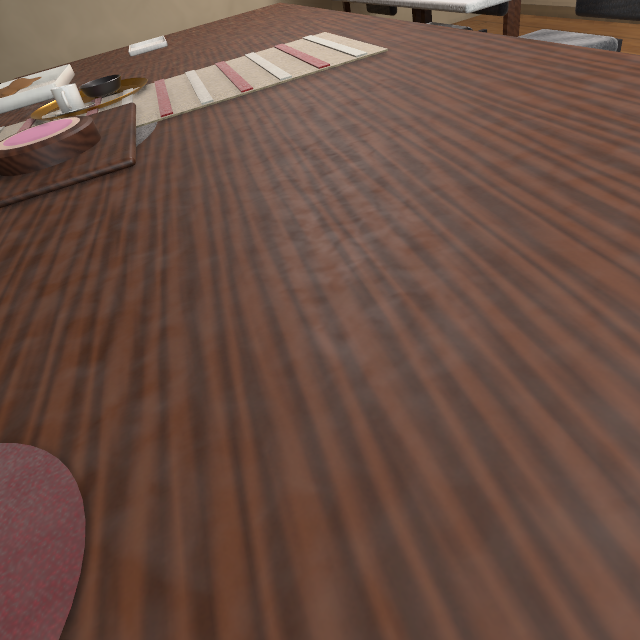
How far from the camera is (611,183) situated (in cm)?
57.9

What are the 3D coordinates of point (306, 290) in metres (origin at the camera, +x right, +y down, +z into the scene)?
(-0.016, -0.034, 0.539)

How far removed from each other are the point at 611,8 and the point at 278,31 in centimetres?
148.7

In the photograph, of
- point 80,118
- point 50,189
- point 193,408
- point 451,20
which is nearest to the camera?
point 193,408

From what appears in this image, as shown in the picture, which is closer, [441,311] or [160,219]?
[441,311]

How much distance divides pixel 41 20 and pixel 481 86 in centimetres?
484.1

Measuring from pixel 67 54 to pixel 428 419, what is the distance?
5.376 meters

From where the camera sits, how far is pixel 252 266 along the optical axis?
0.604 meters

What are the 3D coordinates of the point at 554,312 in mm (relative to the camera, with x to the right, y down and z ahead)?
(219, -7, 431)

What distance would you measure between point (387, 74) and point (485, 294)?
3.091 ft

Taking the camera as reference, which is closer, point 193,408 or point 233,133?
point 193,408

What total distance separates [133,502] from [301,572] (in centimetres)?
15.3

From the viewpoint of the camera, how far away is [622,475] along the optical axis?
306 millimetres

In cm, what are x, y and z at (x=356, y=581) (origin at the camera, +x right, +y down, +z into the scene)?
(2.3, 16.4, 29.0)

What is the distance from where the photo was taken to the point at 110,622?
0.302 m

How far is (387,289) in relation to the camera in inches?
20.03

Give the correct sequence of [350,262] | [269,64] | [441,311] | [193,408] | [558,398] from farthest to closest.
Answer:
[269,64] > [350,262] > [441,311] > [193,408] > [558,398]

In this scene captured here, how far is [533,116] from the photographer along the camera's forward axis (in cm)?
79.0

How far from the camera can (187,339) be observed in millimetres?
514

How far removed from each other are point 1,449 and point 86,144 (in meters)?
0.936

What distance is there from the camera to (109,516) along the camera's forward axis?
1.188 ft

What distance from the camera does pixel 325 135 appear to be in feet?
3.060
